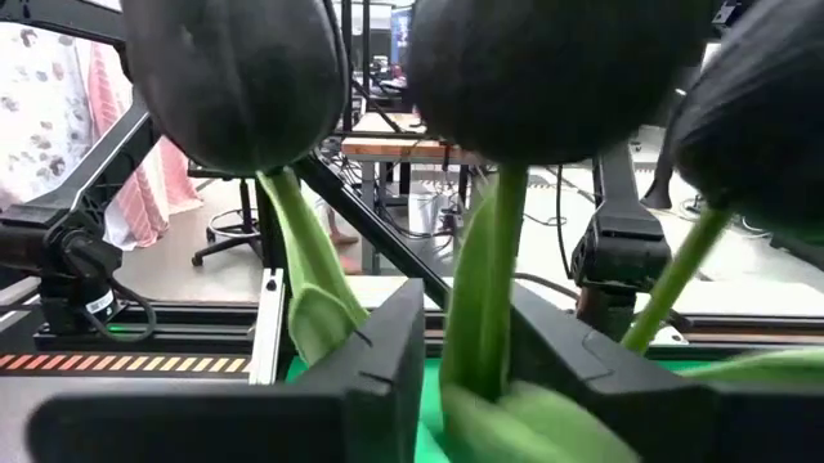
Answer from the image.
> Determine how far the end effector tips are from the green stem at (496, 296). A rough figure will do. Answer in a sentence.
The Euclidean distance from the gripper fingertips to the green stem at (496, 296) is 3cm.
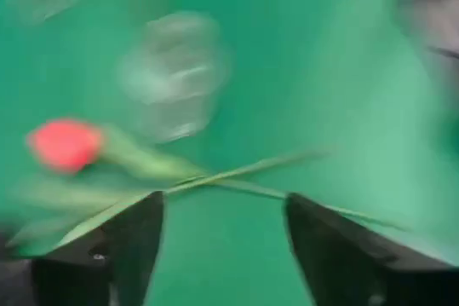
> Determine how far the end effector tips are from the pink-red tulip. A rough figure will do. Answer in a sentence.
The Euclidean distance from the gripper fingertips to the pink-red tulip is 17cm.
